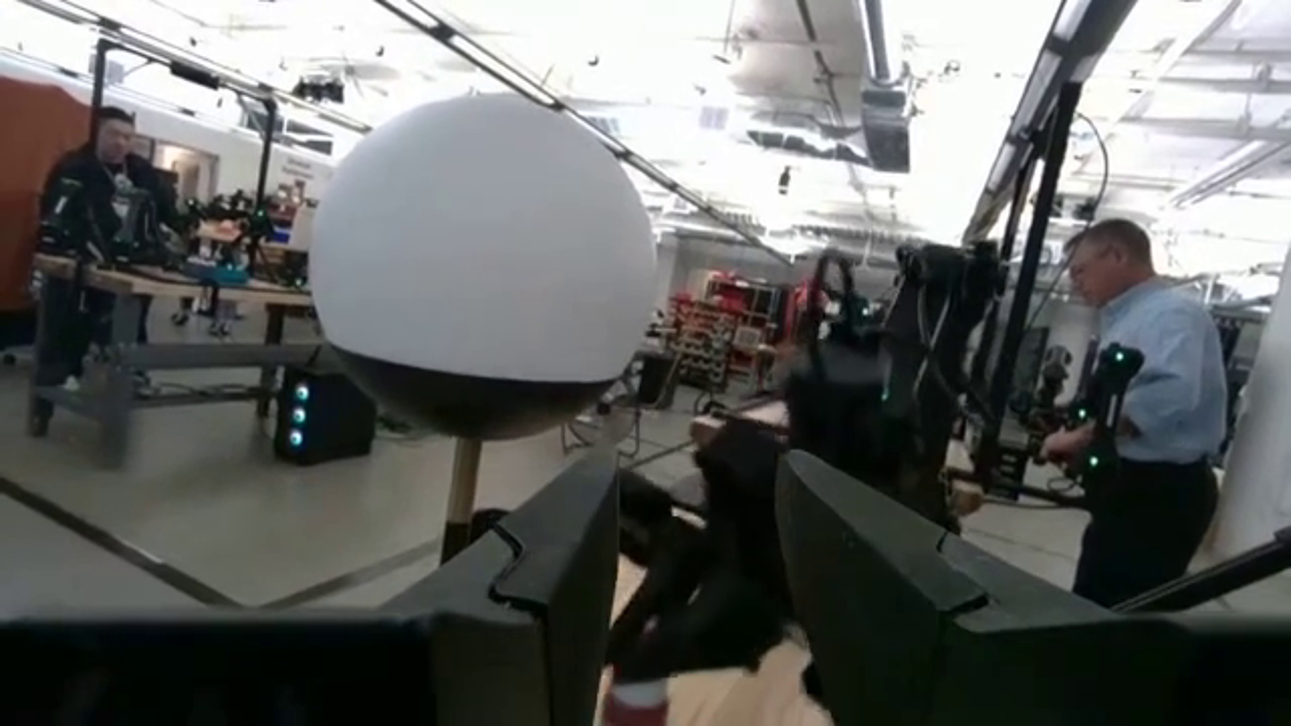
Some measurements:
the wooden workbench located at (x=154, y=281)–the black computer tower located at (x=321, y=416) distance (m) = 1.040
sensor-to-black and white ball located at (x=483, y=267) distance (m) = 0.315
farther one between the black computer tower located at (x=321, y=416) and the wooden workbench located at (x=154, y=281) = black computer tower
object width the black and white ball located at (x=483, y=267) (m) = 0.180
